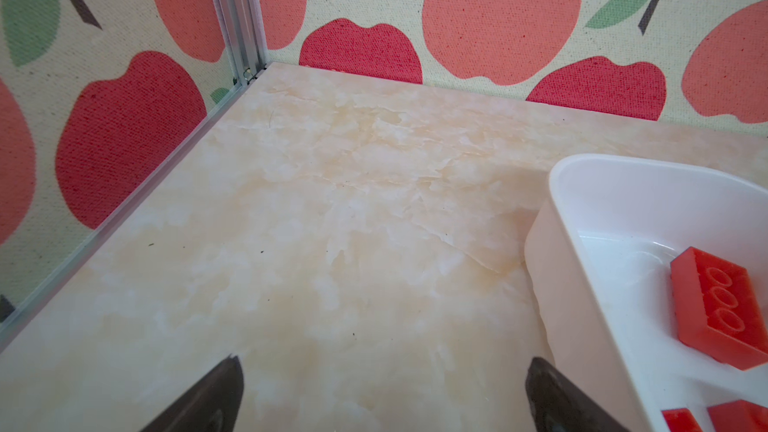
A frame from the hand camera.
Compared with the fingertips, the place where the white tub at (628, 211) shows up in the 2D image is higher.
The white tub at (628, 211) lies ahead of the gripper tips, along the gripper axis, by 13.0 cm.
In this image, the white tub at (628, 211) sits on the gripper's right.
